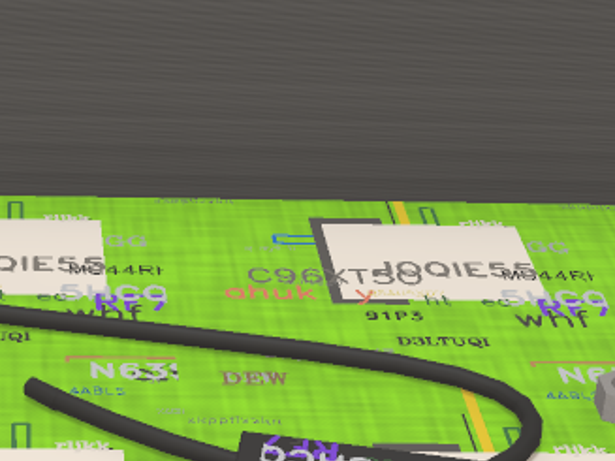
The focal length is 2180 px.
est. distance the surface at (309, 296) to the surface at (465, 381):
8 cm
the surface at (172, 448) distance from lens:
67 cm
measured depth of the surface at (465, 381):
72 cm
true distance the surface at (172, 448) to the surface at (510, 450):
10 cm
